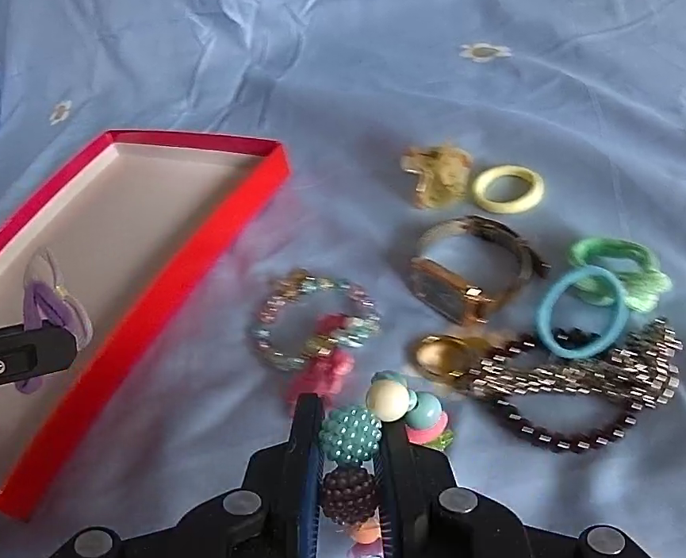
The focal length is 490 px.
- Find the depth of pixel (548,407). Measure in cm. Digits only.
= 17.7
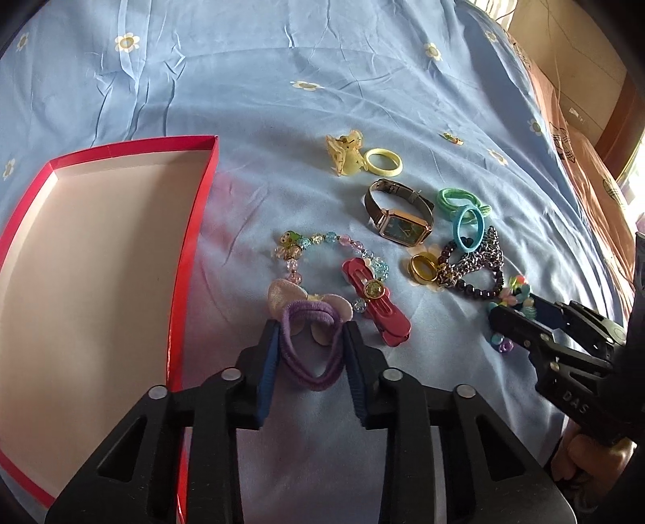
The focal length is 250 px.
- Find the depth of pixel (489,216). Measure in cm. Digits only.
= 20.7
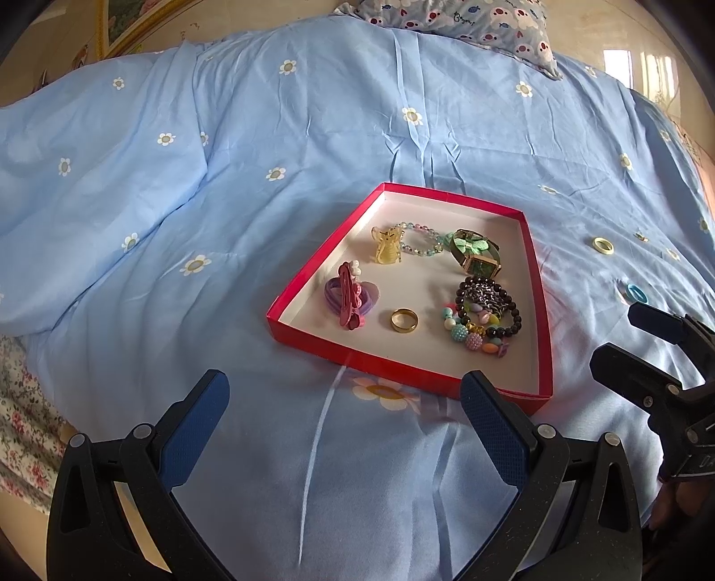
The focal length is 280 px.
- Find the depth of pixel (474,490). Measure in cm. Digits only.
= 11.2
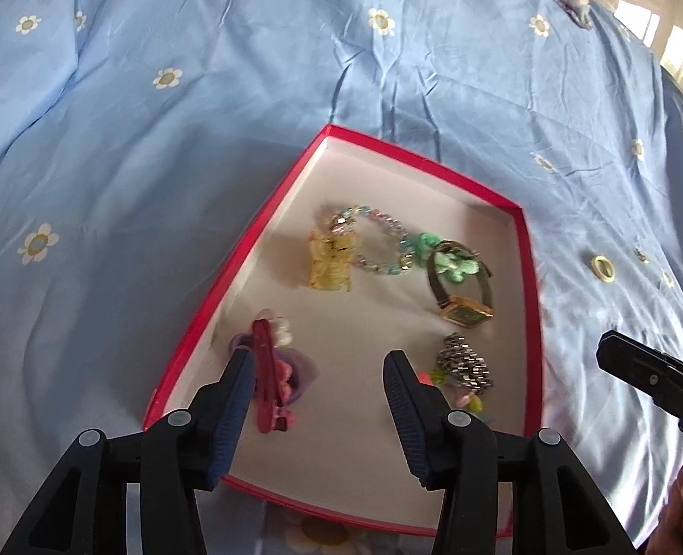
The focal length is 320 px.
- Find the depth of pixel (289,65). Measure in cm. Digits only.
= 37.8
